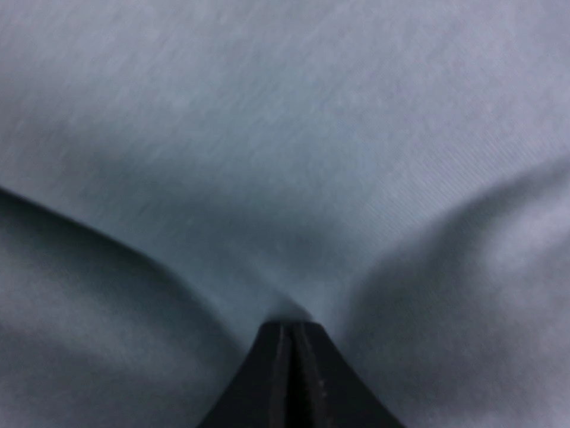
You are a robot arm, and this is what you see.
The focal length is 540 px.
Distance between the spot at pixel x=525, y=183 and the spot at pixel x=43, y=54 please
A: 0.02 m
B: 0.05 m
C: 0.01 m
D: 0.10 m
D
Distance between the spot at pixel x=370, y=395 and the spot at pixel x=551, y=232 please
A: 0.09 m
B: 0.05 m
B
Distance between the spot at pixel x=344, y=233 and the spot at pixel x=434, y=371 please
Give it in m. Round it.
0.03 m
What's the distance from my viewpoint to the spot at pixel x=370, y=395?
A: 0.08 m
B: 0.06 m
A
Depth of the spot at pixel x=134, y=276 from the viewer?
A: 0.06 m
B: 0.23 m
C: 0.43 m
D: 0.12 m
D
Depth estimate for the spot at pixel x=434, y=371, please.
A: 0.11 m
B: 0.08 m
A
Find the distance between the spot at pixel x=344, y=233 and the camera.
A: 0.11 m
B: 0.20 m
A
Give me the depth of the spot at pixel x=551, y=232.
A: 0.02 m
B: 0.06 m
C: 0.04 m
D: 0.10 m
D
